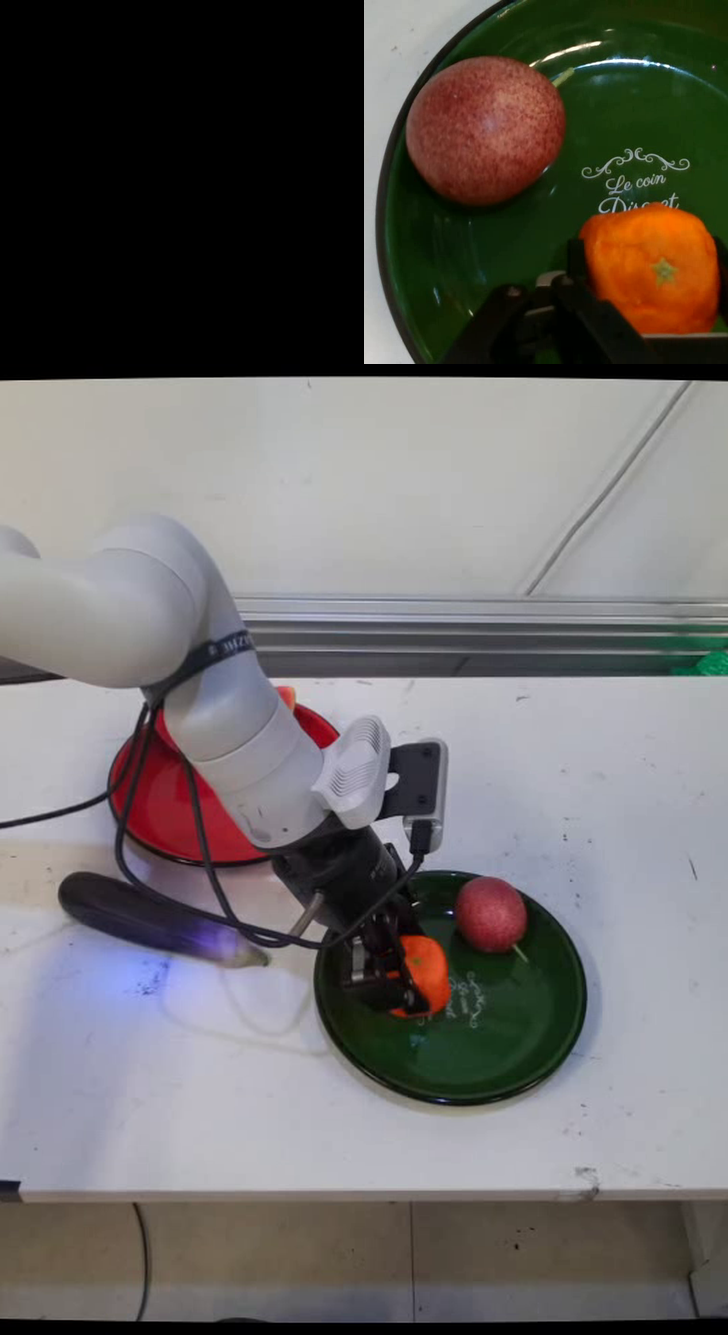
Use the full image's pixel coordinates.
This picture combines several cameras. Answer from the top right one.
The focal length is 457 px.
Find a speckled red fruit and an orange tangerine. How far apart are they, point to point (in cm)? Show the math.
Speckled red fruit: at (486, 128), depth ≈ 17.2 cm
Orange tangerine: at (652, 266), depth ≈ 15.7 cm
Difference across the image ≈ 7.7 cm
Depth difference = 17.2 - 15.7 = 1.5 cm
Distance = sqrt(difference across the image^2 + depth difference^2) = sqrt(7.7^2 + 1.5^2) = 7.8 cm
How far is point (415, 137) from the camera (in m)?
0.182
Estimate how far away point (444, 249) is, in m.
0.213
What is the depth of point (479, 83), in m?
0.177
